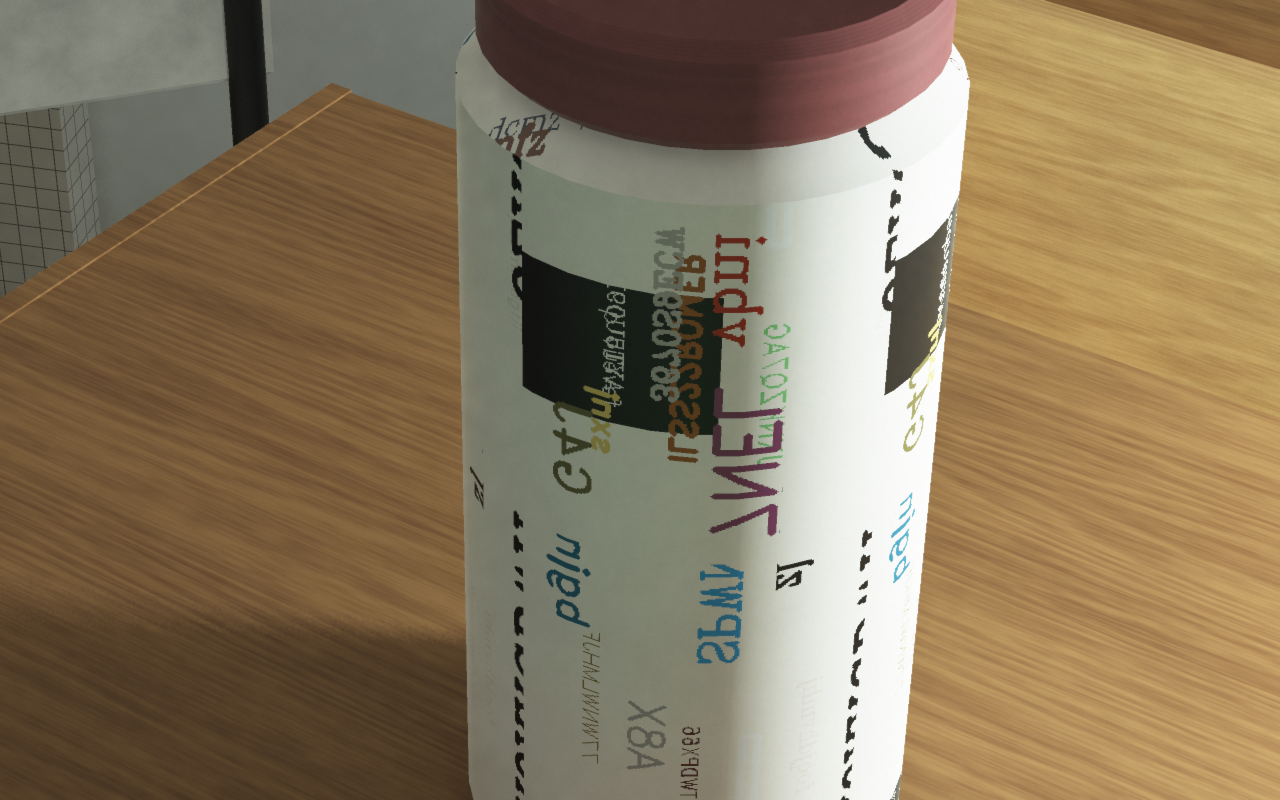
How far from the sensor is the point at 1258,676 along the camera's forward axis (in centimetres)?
47.2

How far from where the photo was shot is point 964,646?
1.565ft

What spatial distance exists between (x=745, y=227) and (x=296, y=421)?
19.6 centimetres

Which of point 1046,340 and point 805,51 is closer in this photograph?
point 805,51

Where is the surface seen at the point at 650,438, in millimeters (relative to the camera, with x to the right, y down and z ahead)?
(1, 5, 366)

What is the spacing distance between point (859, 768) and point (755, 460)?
0.07 metres

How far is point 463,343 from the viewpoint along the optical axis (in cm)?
38.9

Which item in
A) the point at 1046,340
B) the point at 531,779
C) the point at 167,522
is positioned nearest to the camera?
the point at 531,779

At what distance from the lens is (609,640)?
1.272 ft

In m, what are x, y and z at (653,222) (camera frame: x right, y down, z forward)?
(0.002, -0.022, 0.347)

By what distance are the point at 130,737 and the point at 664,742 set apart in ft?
0.34

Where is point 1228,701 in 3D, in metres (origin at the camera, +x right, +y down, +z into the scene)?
(0.097, 0.050, 0.467)

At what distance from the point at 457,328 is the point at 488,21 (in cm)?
20.0

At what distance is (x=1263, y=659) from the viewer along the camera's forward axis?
47.6 cm

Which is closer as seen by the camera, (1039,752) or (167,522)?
(1039,752)

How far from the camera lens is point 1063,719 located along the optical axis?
463 millimetres

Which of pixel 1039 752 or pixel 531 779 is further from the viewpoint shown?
pixel 1039 752

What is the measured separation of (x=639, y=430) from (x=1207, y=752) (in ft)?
0.46

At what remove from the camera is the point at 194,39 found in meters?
2.07

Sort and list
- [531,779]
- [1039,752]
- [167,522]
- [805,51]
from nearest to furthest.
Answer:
[805,51] < [531,779] < [1039,752] < [167,522]

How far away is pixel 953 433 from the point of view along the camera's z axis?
527 mm

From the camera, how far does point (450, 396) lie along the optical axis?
53.3 cm

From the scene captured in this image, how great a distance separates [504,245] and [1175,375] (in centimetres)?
43.6
